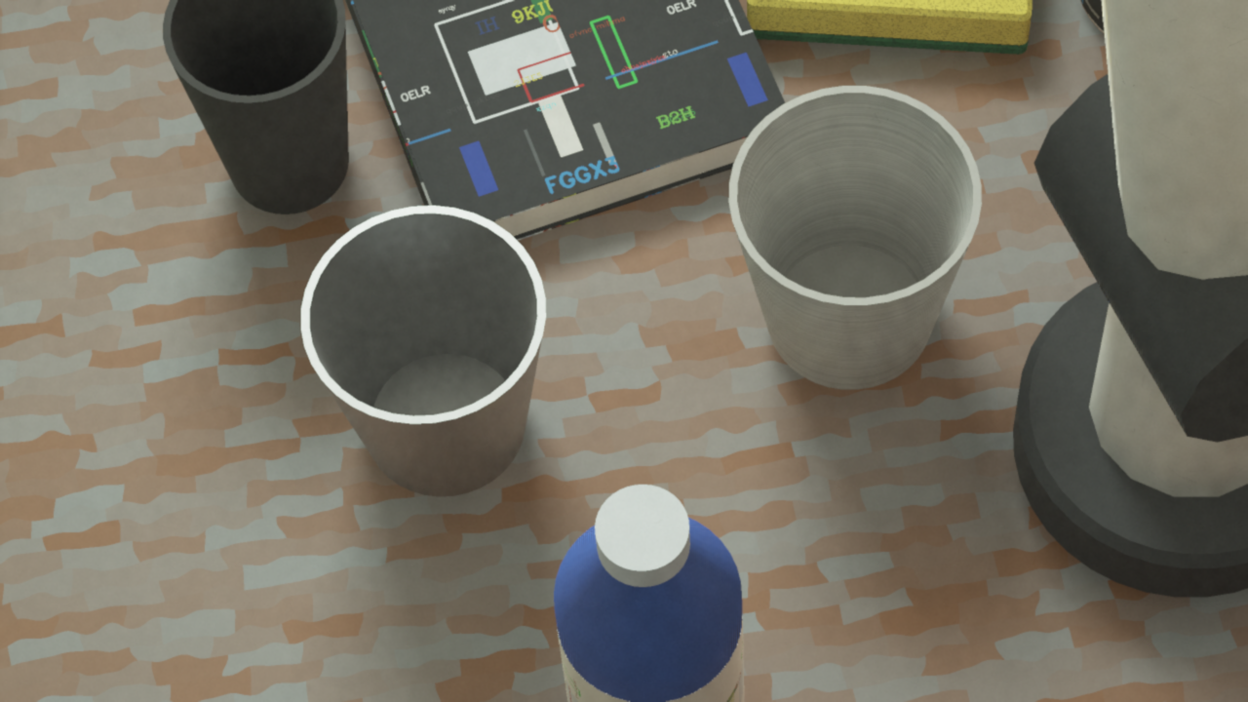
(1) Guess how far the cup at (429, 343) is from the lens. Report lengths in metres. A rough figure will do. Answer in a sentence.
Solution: Along the camera's viewing axis, the cup at (429, 343) is 1.3 m out.
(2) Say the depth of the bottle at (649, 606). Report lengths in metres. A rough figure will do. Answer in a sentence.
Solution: The bottle at (649, 606) sits 1.1 m from the camera.
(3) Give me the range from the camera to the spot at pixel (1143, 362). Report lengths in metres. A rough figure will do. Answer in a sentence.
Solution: The distance from the camera to the spot at pixel (1143, 362) is 1.2 m.
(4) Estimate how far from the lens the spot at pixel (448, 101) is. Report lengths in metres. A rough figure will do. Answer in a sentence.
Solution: Relative to the camera, the spot at pixel (448, 101) sits at a depth of 1.3 m.
